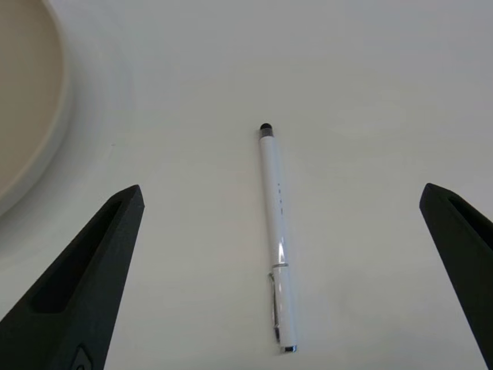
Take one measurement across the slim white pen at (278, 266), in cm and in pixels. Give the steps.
Real size ~ 14.5 cm
Opposite edges: (265, 123), (286, 352)
Size in the image = sqrt((286 - 265)**2 + (352 - 123)**2) = 230 px
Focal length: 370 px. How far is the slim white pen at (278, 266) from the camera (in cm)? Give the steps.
Distance = focal length * real size / size in the image = 370 * 14.5 / 230 = 23.3 cm
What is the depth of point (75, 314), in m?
0.073
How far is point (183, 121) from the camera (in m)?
0.249
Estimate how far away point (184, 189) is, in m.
0.235
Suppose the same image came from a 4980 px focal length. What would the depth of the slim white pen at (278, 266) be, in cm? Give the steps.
Distance = focal length * real size / size in the image = 4980 * 14.5 / 230 = 314.0 cm
